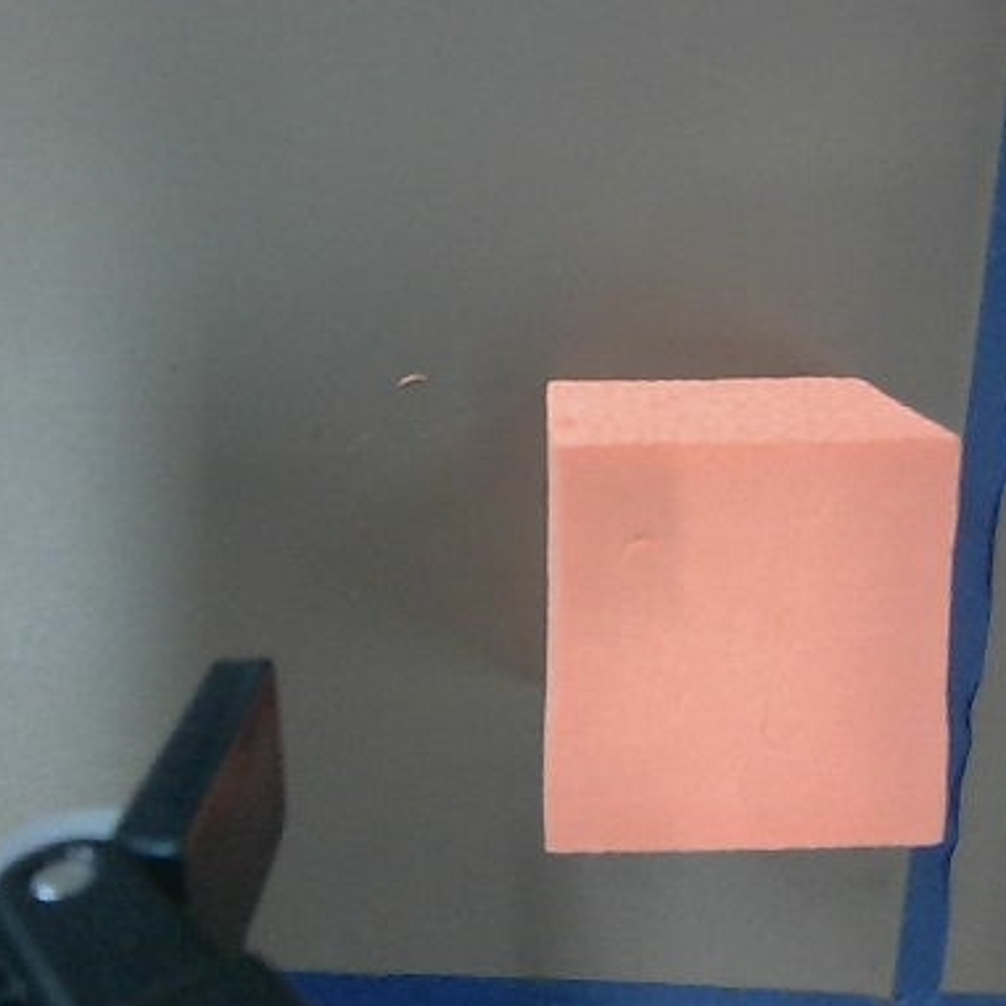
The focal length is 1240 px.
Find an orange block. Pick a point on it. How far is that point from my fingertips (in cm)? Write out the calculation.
Where the fingertips would meet: at (646, 691), depth ≈ 15.9 cm
Orange block: at (751, 529), depth ≈ 17.9 cm
Forward = object depth - fingertip depth = 17.9 - 15.9 = 2.0 cm
Right of the fingertips ≈ 1.7 cm
Down from the fingertips ≈ -1.9 cm
Distance = √(forward² + right² + down²) = √(2.0² + 1.7² + (-1.9)²) = 3.2 cm
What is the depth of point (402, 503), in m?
0.24
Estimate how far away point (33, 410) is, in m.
0.24
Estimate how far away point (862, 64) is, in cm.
22.9
